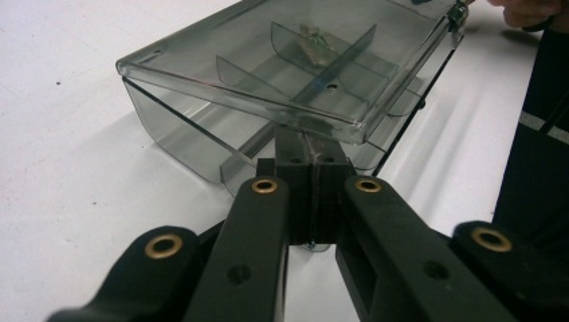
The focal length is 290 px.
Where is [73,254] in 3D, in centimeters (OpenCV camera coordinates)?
(-9.6, 4.2, 13.1)

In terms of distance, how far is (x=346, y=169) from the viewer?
0.087 m

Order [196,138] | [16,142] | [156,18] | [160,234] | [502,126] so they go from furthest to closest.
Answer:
[156,18]
[502,126]
[16,142]
[196,138]
[160,234]

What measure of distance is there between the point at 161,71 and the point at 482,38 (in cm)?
31.3

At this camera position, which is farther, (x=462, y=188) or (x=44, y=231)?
(x=462, y=188)

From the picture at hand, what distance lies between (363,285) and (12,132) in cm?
20.2

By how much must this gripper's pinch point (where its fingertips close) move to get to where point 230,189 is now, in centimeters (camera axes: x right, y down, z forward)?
(-3.3, 1.9, 4.1)

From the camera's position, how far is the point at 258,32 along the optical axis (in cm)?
21.0

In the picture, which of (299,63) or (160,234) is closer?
(160,234)

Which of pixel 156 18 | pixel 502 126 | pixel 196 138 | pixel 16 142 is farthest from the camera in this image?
pixel 156 18

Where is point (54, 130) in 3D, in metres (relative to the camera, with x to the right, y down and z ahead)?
(-0.134, -0.018, 0.169)

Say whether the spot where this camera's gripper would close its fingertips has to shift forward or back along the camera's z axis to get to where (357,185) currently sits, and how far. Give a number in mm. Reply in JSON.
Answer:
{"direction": "back", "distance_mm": 29}

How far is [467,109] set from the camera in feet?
0.734

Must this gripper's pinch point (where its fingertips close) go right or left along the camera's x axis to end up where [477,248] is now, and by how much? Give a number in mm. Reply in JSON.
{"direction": "right", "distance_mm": 34}

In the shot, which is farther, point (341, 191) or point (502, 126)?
point (502, 126)

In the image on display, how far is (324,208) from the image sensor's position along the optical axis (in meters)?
0.088

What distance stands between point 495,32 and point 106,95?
371 millimetres

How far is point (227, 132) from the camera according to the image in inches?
7.16

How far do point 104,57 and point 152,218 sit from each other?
0.141m

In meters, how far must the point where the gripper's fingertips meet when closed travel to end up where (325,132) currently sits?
0.012

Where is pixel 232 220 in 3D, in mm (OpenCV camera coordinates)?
(-12, 13, 65)

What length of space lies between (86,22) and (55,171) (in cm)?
14.8

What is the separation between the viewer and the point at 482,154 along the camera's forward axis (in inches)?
7.74

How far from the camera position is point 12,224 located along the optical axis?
135 mm

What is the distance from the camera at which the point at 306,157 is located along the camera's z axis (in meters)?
0.090

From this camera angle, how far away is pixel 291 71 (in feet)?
0.724

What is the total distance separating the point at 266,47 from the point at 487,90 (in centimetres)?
18.7
